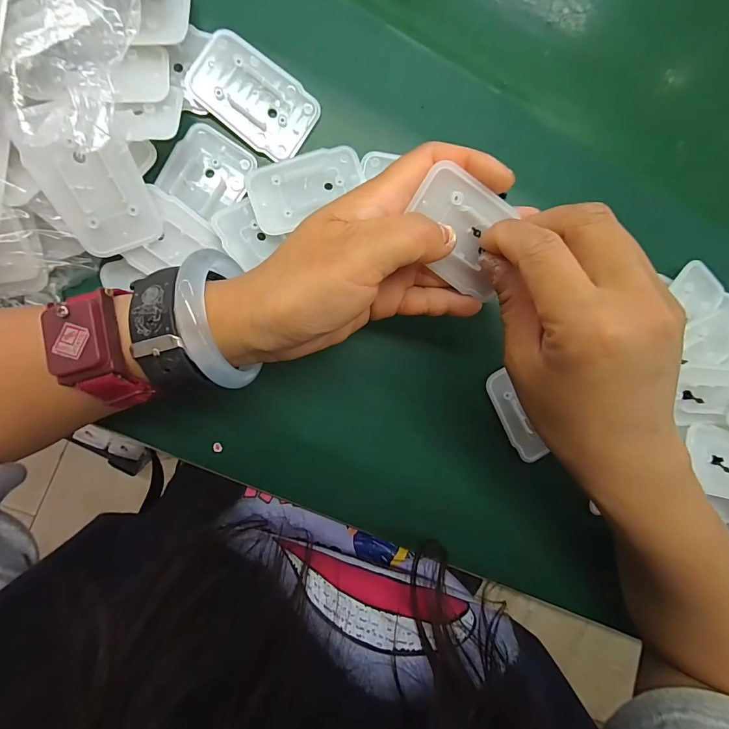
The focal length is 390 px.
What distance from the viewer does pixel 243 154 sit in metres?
0.228

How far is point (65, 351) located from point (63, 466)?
40.77 inches

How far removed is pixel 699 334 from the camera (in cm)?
25.2

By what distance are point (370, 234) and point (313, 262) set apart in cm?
2.5

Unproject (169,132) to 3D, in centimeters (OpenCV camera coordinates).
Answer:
(-10.3, -12.2, 20.4)

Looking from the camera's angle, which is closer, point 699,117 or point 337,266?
point 337,266

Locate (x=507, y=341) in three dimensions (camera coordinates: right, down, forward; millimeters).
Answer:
(67, -11, 180)

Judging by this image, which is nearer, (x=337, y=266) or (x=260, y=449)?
(x=337, y=266)

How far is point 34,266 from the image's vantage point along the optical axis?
208mm

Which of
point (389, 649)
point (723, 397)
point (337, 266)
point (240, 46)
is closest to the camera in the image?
point (337, 266)

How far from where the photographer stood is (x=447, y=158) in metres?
0.172

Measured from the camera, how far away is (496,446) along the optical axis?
0.861ft

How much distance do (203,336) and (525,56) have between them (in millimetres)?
270

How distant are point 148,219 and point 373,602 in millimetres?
240

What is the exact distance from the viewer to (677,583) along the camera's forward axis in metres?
0.193

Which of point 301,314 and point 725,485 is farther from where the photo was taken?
point 725,485

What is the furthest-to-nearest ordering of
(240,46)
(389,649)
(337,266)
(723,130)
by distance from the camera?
(723,130) → (240,46) → (389,649) → (337,266)

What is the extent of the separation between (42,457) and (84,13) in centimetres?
105.4

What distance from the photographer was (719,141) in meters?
0.721

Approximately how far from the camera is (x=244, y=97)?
0.730 ft

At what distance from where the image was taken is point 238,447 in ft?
0.817

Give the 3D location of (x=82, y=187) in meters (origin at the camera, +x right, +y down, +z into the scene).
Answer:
(-0.142, -0.089, 0.195)

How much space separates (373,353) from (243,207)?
0.117m
